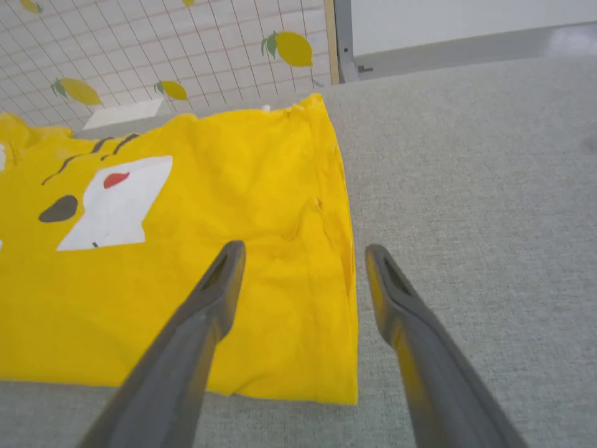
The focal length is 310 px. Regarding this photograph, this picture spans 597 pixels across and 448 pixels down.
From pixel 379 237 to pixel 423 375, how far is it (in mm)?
123

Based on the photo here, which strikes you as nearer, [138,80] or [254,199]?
[254,199]

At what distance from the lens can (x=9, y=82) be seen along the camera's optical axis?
0.780 m

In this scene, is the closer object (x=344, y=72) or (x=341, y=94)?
(x=341, y=94)

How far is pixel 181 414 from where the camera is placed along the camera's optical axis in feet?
0.192

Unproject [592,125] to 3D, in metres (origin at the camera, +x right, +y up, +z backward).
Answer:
(0.218, 0.073, -0.222)

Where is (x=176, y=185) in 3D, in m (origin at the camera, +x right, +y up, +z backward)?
(-0.092, 0.029, -0.231)

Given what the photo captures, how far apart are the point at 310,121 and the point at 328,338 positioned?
179mm

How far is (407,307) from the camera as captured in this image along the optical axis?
3.11 inches

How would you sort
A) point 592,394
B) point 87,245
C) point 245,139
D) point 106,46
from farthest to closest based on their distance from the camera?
1. point 106,46
2. point 245,139
3. point 87,245
4. point 592,394

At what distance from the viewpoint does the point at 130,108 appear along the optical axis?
82.7cm

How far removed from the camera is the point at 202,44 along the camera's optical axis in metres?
0.720

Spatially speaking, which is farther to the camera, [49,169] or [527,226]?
[49,169]

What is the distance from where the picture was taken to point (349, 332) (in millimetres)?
147

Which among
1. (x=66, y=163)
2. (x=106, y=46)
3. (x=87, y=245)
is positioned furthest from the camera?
(x=106, y=46)

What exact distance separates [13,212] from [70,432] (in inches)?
7.99

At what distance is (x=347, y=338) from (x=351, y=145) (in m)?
0.152

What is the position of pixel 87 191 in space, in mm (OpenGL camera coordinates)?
(-174, 27, -249)

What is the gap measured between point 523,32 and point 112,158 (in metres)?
1.118

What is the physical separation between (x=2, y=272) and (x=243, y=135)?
8.07 inches

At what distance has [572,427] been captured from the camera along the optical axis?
120mm

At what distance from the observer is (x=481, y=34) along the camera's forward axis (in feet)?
2.853

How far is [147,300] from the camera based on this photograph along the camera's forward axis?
0.176 metres
